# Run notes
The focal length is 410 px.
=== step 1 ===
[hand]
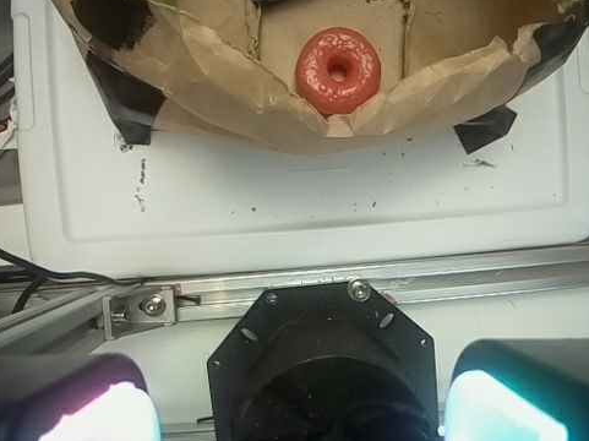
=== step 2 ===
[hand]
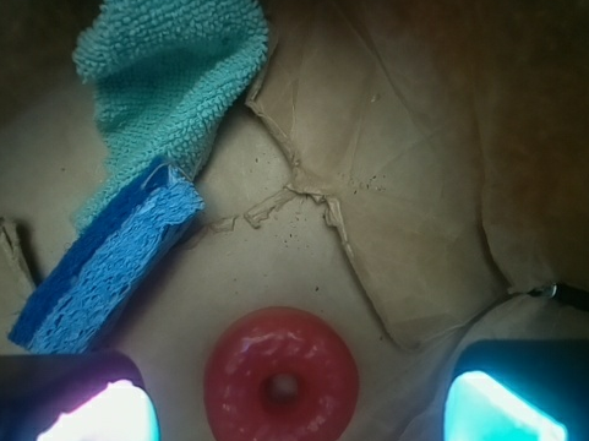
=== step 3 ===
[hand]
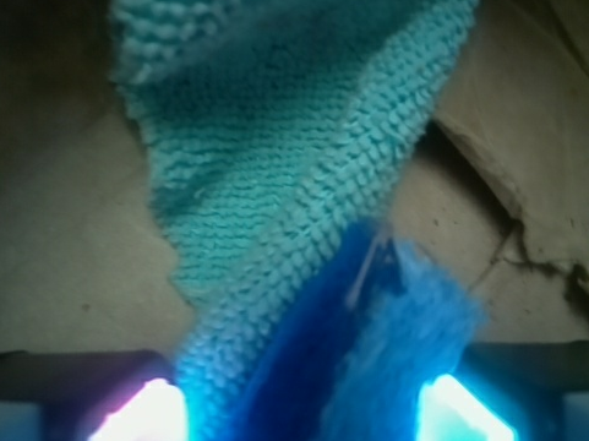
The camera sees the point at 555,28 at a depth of 103 millimeters.
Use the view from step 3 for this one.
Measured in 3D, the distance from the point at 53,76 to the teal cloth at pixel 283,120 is 40 millimeters.
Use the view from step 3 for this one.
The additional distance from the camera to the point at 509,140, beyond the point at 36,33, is 30 millimeters.
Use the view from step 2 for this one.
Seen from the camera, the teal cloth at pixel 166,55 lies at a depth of 127 millimeters.
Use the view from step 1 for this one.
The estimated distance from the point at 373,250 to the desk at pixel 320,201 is 49 millimeters.
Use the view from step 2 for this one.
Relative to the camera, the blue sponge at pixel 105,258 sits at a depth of 118 millimeters.
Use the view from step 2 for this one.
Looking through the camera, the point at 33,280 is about 141 millimeters away.
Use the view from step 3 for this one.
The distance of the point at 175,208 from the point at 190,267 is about 11 millimeters.
